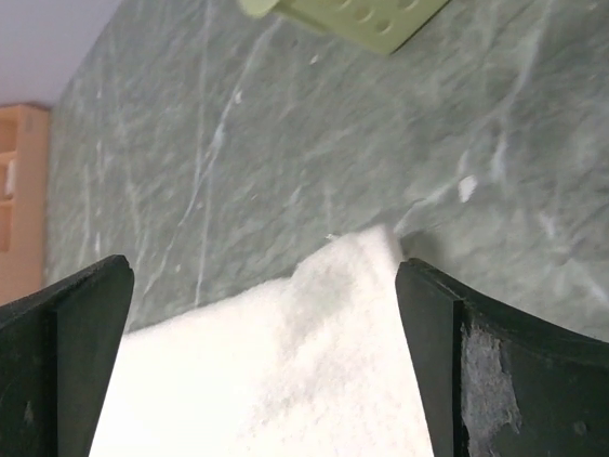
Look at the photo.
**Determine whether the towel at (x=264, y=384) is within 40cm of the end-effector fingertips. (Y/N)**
Y

